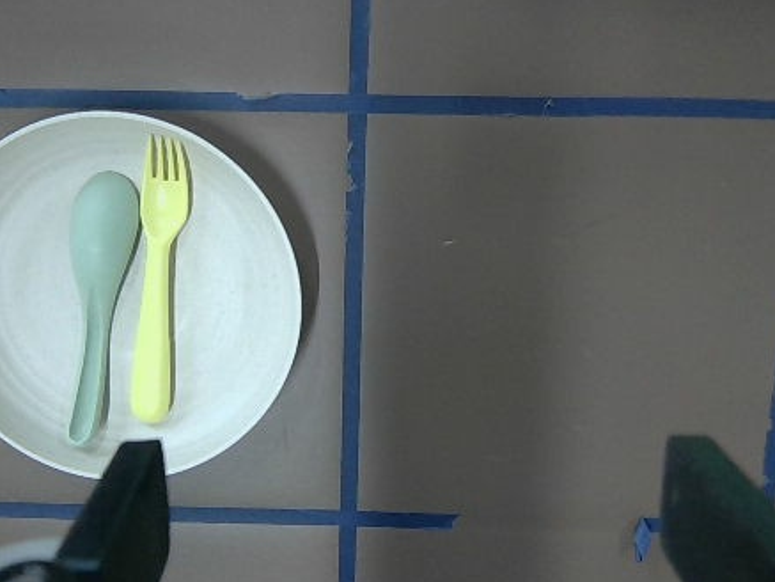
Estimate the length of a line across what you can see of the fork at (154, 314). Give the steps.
Real span ≈ 15.4 cm
Edge pixels: (145, 422), (171, 140)
Span in the image = √((171 - 145)² + (422 - 140)²) = 283 px
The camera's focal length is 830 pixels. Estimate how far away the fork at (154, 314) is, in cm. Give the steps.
Depth = focal length × real span / span in the image = 830 × 15.4 / 283 = 45.2 cm
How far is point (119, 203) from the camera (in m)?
0.440
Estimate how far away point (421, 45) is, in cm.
42.9
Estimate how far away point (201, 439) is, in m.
0.459
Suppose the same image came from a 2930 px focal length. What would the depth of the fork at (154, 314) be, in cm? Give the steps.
Depth = focal length × real span / span in the image = 2930 × 15.4 / 283 = 159.4 cm
